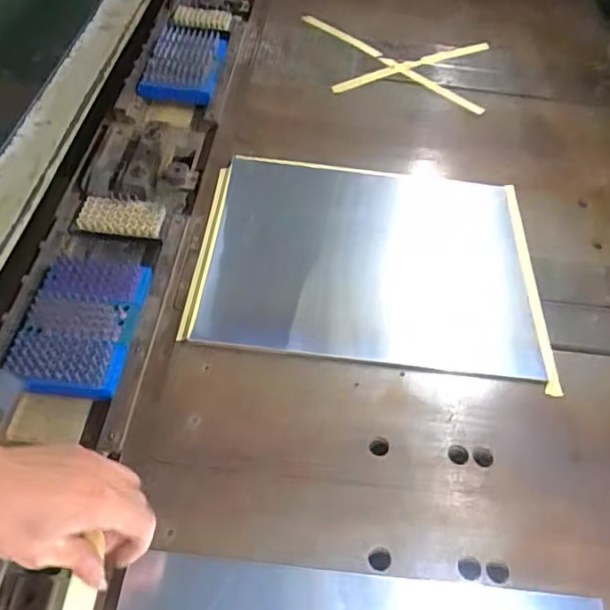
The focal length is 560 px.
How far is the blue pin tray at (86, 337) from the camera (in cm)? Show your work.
Endpoints: (98, 259), (53, 394)
Real span ≈ 15.6 cm
Span in pixels = √((98 - 53)² + (394 - 259)²) = 142 px
Depth = focal length × real span / span in pixels = 560 × 15.6 / 142 = 61.5 cm
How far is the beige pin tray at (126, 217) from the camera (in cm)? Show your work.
Endpoints: (78, 213), (164, 221)
Real span ≈ 10.9 cm
Span in pixels = √((164 - 78)² + (221 - 213)²) = 86 px
Depth = focal length × real span / span in pixels = 560 × 10.9 / 86 = 71.0 cm
